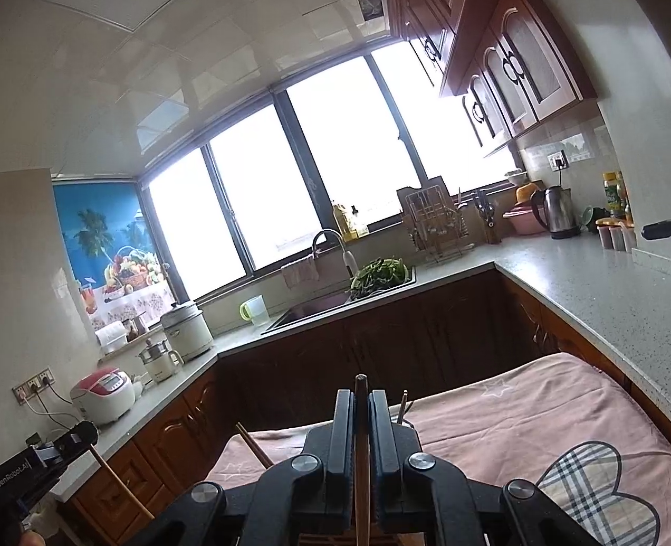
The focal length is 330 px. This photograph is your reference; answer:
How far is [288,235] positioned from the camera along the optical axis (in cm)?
220.4

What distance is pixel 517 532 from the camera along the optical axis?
0.041 metres

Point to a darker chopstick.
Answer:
(361, 539)

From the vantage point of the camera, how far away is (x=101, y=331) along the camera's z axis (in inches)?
58.47

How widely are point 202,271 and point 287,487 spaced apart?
255.2cm

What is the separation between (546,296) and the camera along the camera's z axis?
683mm

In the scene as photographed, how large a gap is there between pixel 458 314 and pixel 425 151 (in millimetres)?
1134

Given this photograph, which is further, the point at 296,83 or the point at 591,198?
the point at 296,83

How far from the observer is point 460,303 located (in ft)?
4.191

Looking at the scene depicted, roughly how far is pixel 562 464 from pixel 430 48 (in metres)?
1.667

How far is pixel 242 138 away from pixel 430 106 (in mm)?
1304

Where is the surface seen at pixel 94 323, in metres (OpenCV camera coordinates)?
(-1.480, 0.250, 1.564)

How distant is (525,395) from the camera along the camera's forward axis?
454 millimetres

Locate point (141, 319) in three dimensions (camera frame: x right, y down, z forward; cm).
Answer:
(-128.4, 26.4, 184.8)

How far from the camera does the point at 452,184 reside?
188.1cm

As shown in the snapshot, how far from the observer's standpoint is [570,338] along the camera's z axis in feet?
1.945

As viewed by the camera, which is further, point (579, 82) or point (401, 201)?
point (401, 201)

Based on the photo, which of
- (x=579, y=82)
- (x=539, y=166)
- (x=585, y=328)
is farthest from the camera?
(x=539, y=166)
